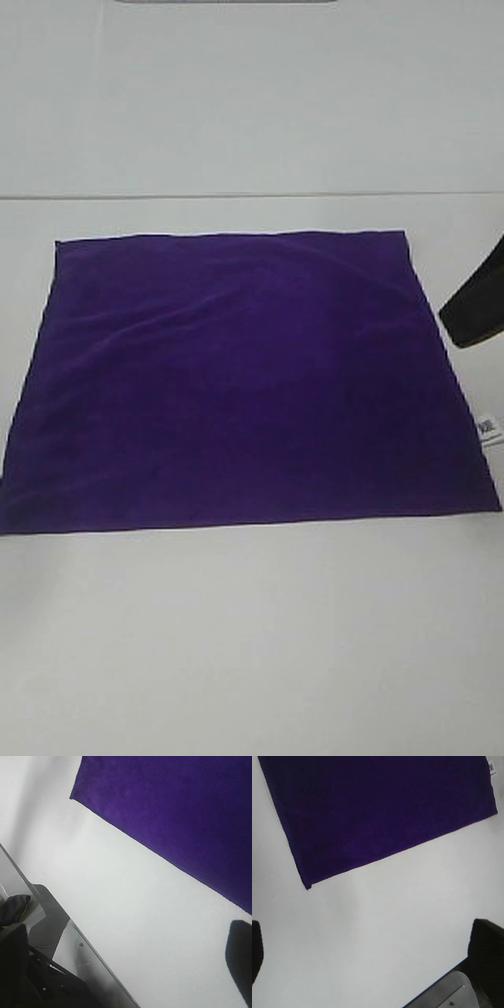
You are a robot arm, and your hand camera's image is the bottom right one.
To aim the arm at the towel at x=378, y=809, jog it 1.6 cm right and 3.4 cm up.
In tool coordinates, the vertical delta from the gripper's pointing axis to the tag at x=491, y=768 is 7.7 cm up.
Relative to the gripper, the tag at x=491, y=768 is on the right.
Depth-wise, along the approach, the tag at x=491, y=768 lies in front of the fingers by 33.1 cm.
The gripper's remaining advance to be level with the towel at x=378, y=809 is 19.4 cm.
